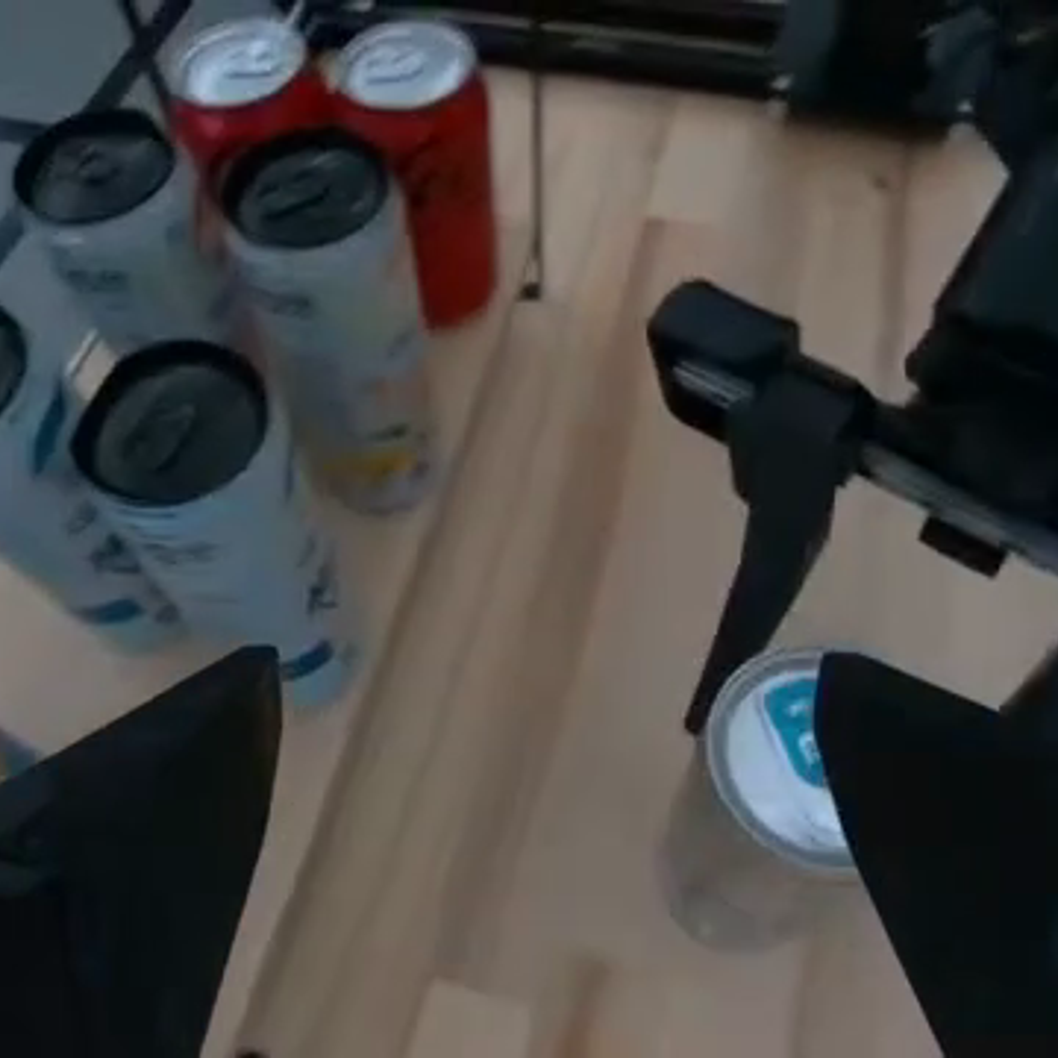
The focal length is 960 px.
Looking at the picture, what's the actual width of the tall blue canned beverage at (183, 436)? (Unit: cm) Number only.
4.8

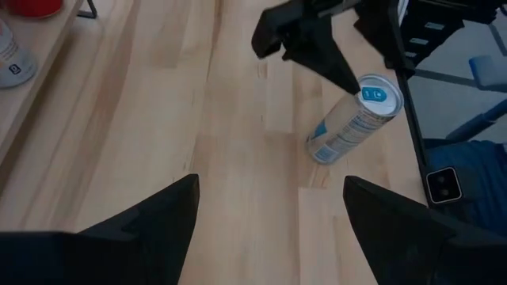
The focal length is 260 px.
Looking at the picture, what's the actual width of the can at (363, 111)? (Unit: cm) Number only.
4.7

